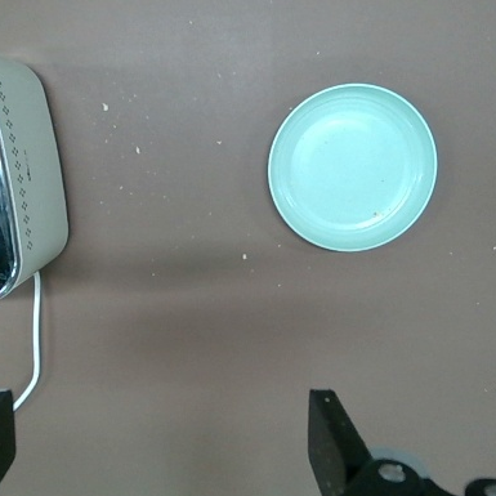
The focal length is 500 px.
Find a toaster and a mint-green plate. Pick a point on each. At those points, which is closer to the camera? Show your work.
Toaster: at (25, 187), depth ≈ 48.9 cm
Mint-green plate: at (351, 168), depth ≈ 60.2 cm
Compare the depths: 48.9 < 60.2
Answer: toaster
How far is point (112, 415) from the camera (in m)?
0.674
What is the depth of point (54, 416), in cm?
67.7
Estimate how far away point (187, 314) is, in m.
0.647
